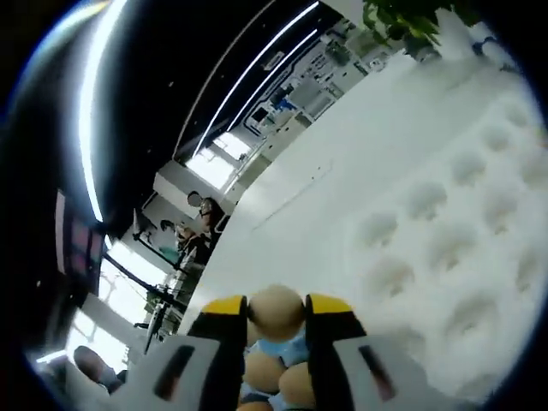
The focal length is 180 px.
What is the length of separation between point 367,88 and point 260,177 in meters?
0.75

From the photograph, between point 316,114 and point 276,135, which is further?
point 276,135

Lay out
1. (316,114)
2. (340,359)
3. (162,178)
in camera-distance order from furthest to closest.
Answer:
(162,178)
(316,114)
(340,359)

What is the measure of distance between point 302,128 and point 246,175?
1565mm

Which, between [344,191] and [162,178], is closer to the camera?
[344,191]

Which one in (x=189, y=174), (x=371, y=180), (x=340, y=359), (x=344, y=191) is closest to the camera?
(x=340, y=359)

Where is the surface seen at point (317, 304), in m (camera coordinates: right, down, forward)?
(0.024, 0.055, 0.095)

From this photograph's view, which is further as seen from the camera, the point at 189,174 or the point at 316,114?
the point at 189,174

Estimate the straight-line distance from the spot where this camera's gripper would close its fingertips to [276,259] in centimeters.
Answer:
20.4

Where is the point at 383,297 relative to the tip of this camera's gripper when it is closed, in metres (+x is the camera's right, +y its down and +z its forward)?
(0.061, 0.002, -0.032)

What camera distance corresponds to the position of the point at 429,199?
103mm

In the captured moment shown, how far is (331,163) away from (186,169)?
499.6 cm

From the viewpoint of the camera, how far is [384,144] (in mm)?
256

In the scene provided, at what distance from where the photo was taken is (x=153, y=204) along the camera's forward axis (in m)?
4.31

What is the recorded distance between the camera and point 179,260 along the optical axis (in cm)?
167.2

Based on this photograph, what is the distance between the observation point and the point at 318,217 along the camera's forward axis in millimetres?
302

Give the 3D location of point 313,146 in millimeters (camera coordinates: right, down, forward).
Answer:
(126, -220, 572)

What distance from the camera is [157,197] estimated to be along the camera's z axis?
4434 mm

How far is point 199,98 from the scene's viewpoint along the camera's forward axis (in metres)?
3.25

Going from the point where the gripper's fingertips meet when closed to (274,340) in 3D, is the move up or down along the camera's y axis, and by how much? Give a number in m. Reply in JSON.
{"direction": "down", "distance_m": 0.024}

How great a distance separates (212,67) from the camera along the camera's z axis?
2.60m

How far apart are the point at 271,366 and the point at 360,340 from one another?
9.9 cm

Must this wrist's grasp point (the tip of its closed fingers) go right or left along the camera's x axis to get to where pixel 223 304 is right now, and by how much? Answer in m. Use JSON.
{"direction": "left", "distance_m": 0.042}

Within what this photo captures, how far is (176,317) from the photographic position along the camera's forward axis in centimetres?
159.3

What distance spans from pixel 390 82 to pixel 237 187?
3195mm

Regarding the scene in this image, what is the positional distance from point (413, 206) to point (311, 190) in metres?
0.28

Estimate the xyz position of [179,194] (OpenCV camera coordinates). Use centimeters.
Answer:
(-247.4, -43.8, 410.6)
